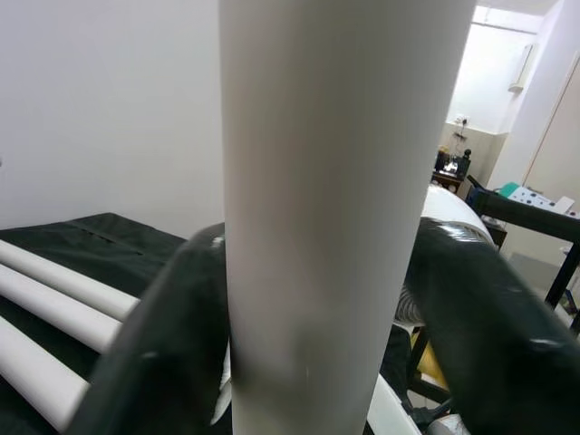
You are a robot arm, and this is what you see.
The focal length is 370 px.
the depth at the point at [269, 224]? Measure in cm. Maybe 5.6 cm.
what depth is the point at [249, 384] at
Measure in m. I'd estimate 0.072 m.
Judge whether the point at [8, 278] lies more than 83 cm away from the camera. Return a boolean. false
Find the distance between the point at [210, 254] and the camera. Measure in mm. About 70 mm from the camera.
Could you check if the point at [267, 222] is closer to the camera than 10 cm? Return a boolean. true
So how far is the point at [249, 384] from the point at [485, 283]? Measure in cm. About 4.8 cm.
